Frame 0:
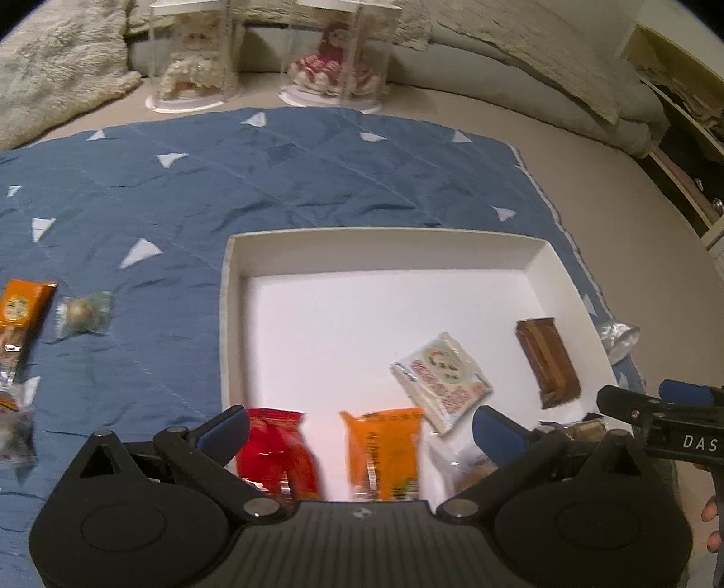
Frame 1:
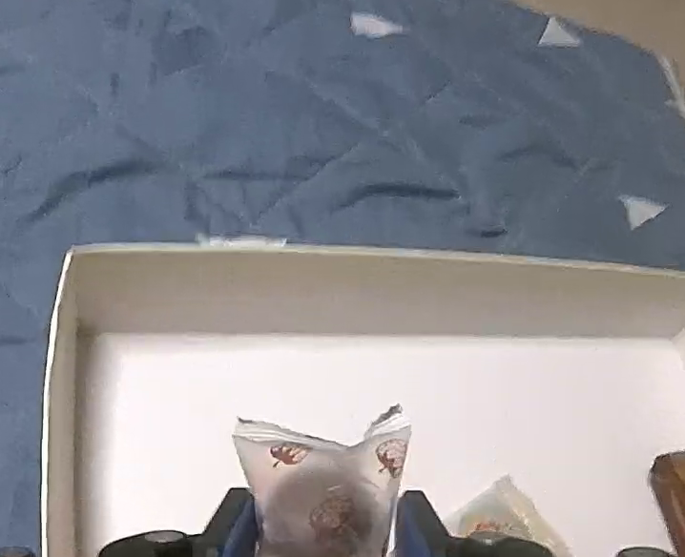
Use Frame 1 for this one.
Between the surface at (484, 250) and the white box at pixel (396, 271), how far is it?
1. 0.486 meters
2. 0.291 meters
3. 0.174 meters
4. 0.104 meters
4.
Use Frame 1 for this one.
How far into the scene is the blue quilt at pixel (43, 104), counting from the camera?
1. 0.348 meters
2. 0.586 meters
1.
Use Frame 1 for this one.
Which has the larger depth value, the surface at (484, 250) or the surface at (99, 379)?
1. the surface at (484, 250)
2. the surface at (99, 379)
1.
